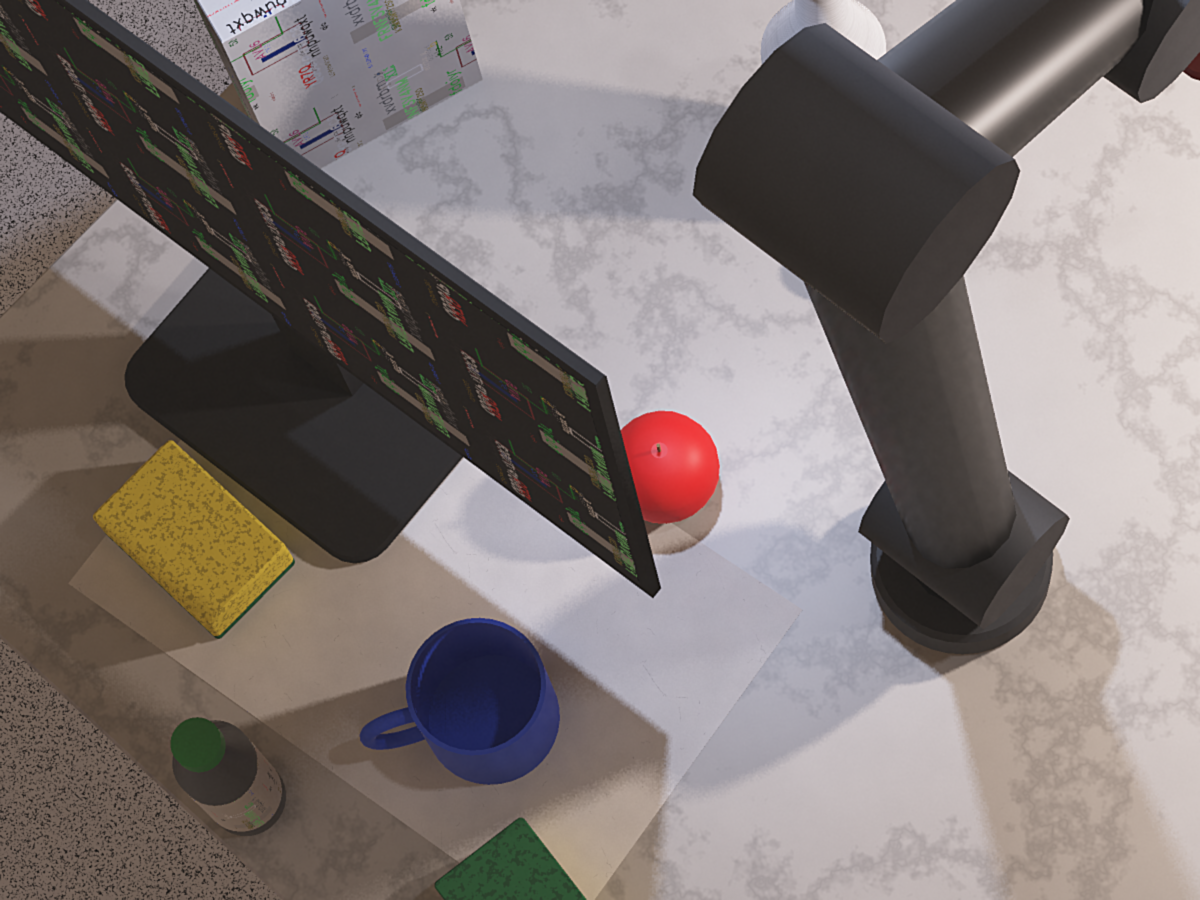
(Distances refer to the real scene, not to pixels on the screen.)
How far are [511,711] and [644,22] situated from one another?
48.7cm

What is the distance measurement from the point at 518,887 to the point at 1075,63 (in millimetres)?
744

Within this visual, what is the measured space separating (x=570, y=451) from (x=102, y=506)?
0.454m

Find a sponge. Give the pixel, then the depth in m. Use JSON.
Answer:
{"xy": [194, 539], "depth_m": 1.935}

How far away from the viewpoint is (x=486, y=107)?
205.4cm

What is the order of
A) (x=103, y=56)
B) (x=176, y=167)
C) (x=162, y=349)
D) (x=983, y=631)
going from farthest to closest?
(x=162, y=349) → (x=983, y=631) → (x=176, y=167) → (x=103, y=56)

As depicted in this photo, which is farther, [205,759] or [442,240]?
[442,240]

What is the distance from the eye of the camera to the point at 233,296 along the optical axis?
2.015 metres

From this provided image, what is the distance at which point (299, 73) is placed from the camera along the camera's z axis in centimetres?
192.5

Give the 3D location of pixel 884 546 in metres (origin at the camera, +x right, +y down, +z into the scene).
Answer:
(0.171, 0.058, 1.826)

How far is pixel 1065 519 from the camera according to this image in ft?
5.955

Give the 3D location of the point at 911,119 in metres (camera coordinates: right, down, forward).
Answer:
(0.118, -0.125, 1.147)

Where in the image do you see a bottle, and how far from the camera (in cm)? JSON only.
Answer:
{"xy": [227, 776], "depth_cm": 179.4}

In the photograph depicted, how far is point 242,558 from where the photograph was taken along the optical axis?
6.325ft

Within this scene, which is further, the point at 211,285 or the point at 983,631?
the point at 211,285

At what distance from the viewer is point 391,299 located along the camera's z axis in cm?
160.2

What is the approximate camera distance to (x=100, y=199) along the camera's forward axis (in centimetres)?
279.1

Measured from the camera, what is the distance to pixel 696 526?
194.5 cm

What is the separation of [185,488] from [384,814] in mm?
246
